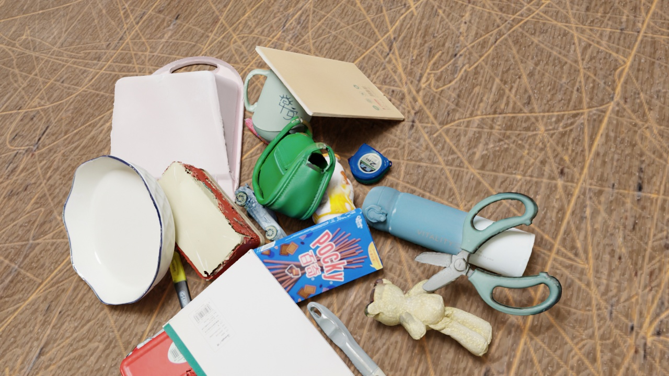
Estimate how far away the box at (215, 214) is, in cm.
66.9
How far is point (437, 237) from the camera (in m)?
0.60
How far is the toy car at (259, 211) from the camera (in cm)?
68.5
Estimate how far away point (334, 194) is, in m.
0.65
